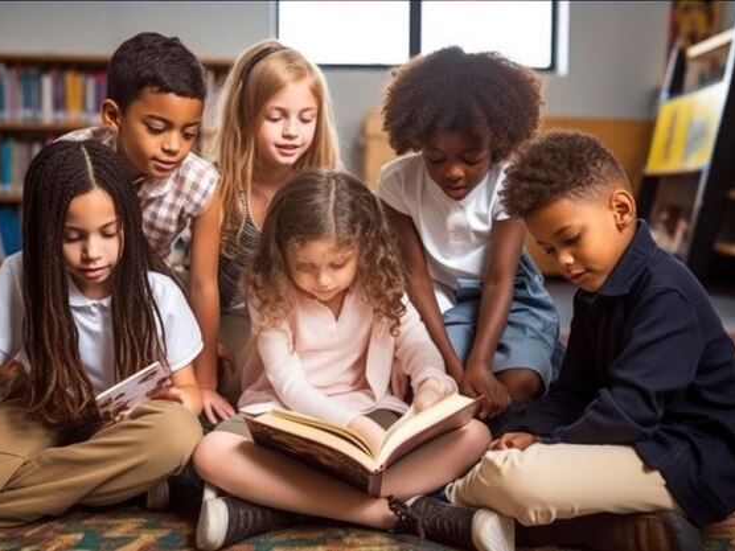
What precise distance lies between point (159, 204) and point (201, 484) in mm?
487

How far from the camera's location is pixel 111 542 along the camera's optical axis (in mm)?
1037

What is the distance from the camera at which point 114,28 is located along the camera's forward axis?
4465mm

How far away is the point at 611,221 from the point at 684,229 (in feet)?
10.5

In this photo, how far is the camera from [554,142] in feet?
3.56

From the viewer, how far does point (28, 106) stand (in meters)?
4.30

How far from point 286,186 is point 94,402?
1.36ft

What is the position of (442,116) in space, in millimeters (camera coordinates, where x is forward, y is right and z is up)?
(1449, 120, 255)

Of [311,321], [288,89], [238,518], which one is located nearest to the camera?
[238,518]

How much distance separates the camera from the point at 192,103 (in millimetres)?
1375

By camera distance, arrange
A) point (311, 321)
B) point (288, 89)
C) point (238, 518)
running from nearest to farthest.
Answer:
point (238, 518) → point (311, 321) → point (288, 89)

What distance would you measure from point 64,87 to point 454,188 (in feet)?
10.9

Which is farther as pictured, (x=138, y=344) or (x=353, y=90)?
(x=353, y=90)

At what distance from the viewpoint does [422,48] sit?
4.82 metres

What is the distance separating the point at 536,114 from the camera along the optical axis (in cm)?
153

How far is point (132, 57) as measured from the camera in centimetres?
137

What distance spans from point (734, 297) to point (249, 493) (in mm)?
2990

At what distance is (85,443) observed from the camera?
1.12 metres

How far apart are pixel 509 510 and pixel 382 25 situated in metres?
4.09

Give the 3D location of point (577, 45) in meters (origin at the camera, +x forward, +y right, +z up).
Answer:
(4.64, 1.07, 1.18)

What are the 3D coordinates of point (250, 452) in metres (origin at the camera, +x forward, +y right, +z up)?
(1.12, -0.15, -0.22)

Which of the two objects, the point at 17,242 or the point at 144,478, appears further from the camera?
the point at 17,242

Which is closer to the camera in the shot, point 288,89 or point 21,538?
point 21,538
